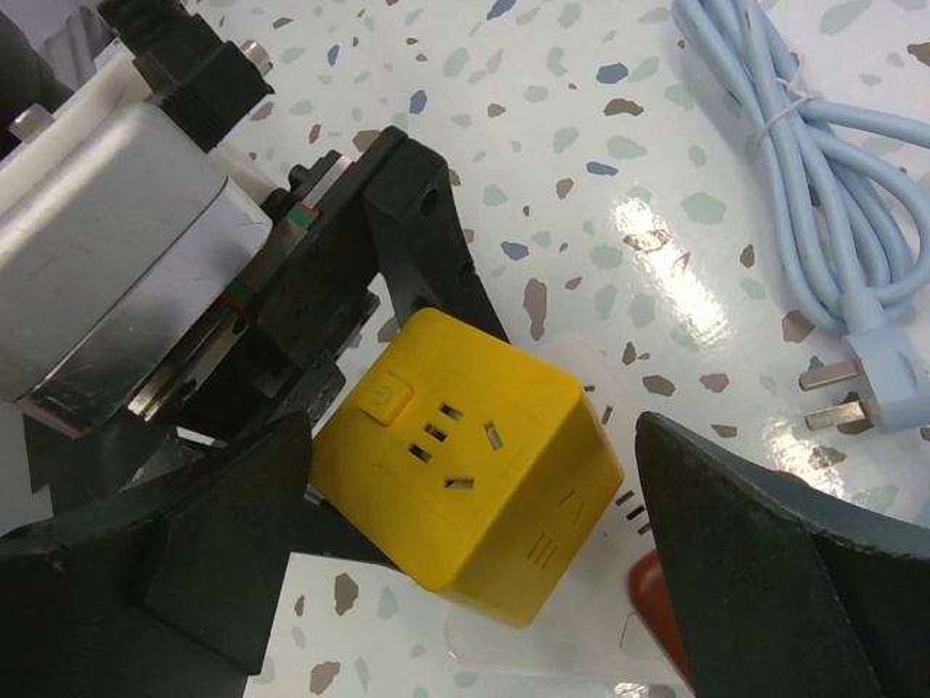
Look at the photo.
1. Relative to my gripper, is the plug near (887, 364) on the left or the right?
right
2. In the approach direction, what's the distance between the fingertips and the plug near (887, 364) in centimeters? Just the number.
3.3
